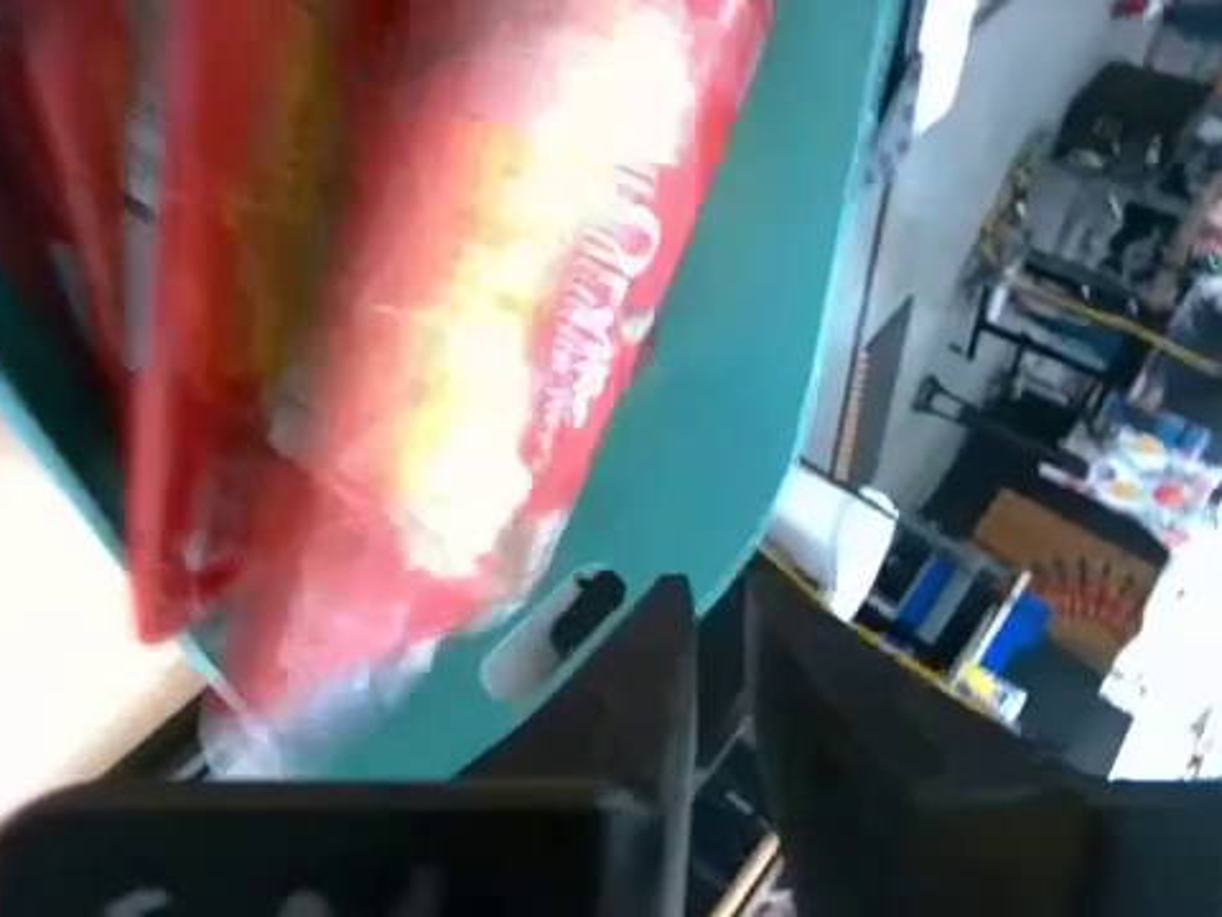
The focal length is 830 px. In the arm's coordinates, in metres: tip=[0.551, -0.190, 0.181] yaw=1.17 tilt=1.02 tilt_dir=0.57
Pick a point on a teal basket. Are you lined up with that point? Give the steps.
Teal basket: pixel (696, 454)
Spot straight below the gripper: (319, 349)
Error right in the image ≈ 0.104 m
Error up in the image ≈ -0.111 m
Image right, in the arm's axes = (cos(yaw), sin(yaw)) = (cos(1.17), sin(1.17)) = (0.390, 0.921)
Image up, in the arm's axes = (-sin(yaw), cos(yaw)) = (-0.921, 0.390)
Move = error right * image right + error up * image up = 0.104 * (0.390, 0.921) + (-0.111) * (-0.921, 0.390) = (0.143, 0.052) m
Target = tip + move = (0.551, -0.190) + (0.143, 0.052) = (0.694, -0.138) m
Length of the move = sqrt(0.143^2 + 0.052^2) = 0.152 m
Lined up (within 0.02 m)? 0.152 >= 0.02, so no
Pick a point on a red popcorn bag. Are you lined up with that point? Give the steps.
Red popcorn bag: pixel (548, 110)
Spot straight below the gripper: (319, 349)
Error right in the image ≈ 0.045 m
Error up in the image ≈ 0.031 m
Image right, in the arm's axes = (cos(yaw), sin(yaw)) = (cos(1.17), sin(1.17)) = (0.390, 0.921)
Image up, in the arm's axes = (-sin(yaw), cos(yaw)) = (-0.921, 0.390)
Move = error right * image right + error up * image up = 0.045 * (0.390, 0.921) + 0.031 * (-0.921, 0.390) = (-0.011, 0.054) m
Target = tip + move = (0.551, -0.190) + (-0.011, 0.054) = (0.540, -0.136) m
Length of the move = sqrt((-0.011)^2 + 0.054^2) = 0.055 m
Lined up (within 0.02 m)? 0.055 >= 0.02, so no
